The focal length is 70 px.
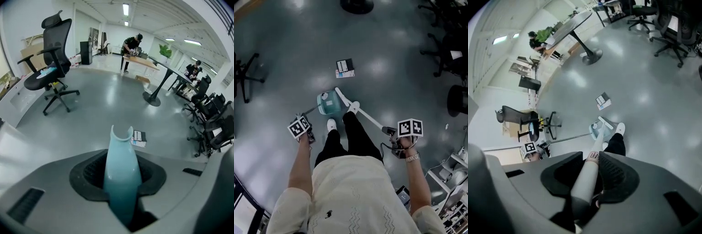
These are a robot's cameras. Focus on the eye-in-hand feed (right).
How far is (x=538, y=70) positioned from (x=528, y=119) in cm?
555.8

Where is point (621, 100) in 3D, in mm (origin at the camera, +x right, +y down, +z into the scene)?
(484, -224, 827)

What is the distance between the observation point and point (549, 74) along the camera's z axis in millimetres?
2877

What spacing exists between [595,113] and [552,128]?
1.329m

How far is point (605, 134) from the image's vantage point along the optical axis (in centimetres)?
93.7

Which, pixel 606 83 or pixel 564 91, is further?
pixel 564 91

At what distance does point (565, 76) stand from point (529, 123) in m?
1.341

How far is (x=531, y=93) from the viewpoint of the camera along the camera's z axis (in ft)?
9.809

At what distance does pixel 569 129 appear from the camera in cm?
137.3

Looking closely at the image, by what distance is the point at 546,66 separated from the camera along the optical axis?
130.66 inches

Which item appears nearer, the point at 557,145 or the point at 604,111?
the point at 604,111

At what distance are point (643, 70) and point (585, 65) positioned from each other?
1.059 meters

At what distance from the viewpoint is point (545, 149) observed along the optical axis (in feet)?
1.335

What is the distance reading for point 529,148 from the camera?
31.9cm

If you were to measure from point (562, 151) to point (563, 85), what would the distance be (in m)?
1.579

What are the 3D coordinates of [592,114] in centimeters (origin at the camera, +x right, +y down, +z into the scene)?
(11.8, -4.0, 107.7)

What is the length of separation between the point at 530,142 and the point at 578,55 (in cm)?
196.7

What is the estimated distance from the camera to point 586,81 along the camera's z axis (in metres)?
1.189

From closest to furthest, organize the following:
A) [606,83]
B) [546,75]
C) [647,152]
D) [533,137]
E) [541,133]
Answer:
[647,152] < [606,83] < [533,137] < [541,133] < [546,75]

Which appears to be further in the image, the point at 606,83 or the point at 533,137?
the point at 533,137

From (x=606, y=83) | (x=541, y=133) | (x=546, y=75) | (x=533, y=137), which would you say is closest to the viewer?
(x=606, y=83)

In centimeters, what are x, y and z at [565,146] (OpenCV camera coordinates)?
(-44.6, 64.9, 144.0)

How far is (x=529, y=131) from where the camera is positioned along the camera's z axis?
4.191 ft
